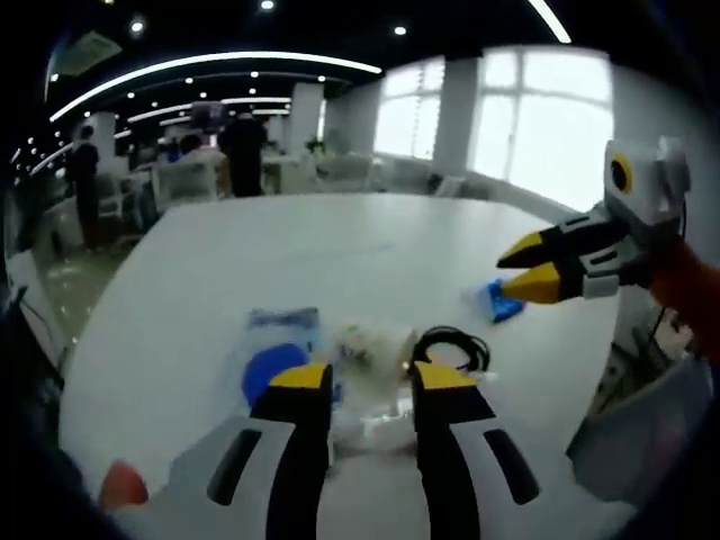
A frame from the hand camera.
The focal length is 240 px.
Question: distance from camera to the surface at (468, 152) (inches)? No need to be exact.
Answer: About 102 in from the camera.

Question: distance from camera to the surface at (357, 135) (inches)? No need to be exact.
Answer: About 193 in from the camera.

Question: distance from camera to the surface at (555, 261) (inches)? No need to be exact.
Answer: About 6 in from the camera.

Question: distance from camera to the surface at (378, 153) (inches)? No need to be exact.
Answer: About 171 in from the camera.

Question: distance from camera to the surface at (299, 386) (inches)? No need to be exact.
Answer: About 3 in from the camera.

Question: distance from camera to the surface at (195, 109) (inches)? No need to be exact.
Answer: About 75 in from the camera.

